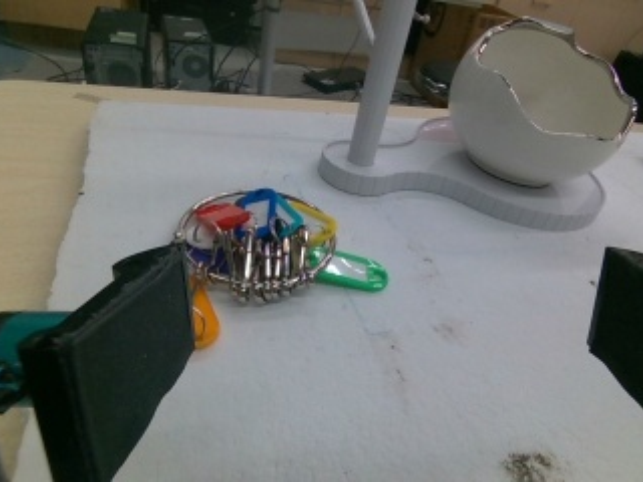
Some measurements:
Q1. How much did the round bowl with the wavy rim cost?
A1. Can't tell from the photo.

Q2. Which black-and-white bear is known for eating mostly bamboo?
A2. The giant panda is known for eating mostly bamboo.

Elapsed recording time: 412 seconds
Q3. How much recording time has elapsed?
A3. The elapsed recording time is 412 seconds.

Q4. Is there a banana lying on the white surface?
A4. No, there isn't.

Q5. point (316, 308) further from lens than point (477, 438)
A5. yes

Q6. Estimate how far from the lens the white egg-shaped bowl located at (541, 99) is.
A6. roughly 37.1 cm

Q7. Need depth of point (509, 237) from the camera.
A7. roughly 30.6 cm

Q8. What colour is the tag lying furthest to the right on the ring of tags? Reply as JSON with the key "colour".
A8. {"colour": "green"}

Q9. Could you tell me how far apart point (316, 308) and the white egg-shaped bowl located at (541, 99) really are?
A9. roughly 29.3 cm

